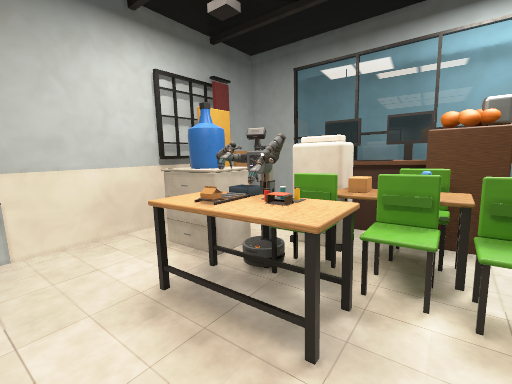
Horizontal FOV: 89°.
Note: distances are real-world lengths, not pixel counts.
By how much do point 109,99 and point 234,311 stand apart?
3362 millimetres

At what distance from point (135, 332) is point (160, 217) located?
839mm

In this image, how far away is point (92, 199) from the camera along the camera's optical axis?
139.07 inches

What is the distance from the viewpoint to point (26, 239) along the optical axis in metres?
3.004

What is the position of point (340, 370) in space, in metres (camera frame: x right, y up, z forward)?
(0.441, -0.932, 1.358)

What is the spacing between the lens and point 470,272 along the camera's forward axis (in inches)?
94.35

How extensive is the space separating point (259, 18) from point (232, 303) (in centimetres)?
438.0

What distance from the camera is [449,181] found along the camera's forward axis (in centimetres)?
266.9

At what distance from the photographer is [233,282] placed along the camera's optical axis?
233.3cm

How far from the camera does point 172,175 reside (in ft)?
10.770

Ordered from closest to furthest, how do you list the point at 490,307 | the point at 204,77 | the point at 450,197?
the point at 490,307 < the point at 450,197 < the point at 204,77

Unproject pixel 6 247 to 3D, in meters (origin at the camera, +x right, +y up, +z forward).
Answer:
(-2.765, -0.615, 2.883)

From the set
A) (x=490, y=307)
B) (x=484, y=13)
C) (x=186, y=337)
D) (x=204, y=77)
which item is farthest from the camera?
(x=204, y=77)

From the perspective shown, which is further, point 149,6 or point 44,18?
point 149,6

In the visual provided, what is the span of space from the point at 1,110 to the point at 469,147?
4.951m

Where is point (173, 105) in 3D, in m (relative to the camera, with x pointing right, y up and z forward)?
(-1.416, 1.484, 4.465)

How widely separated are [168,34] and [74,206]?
3.081 metres

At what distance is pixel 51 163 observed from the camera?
10.365 feet

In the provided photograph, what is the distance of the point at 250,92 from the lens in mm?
6094

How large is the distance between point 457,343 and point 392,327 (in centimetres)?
33.8

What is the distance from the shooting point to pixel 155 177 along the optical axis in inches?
167.80

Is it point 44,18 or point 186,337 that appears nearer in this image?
point 186,337
